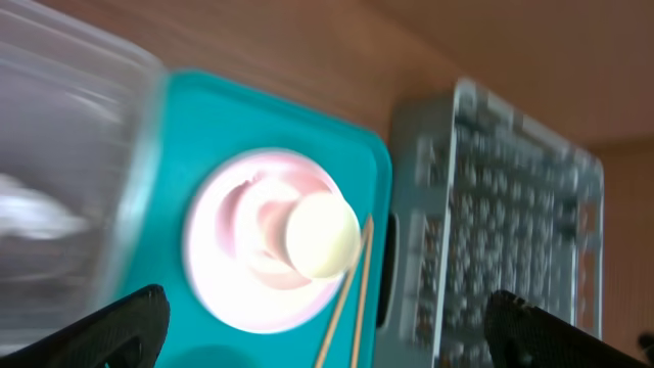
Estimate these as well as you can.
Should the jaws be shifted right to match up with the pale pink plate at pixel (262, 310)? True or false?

False

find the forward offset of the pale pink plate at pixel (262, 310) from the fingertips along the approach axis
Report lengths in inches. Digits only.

7.1

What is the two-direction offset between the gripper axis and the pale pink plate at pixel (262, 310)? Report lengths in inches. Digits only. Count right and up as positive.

(-2.7, -7.7)

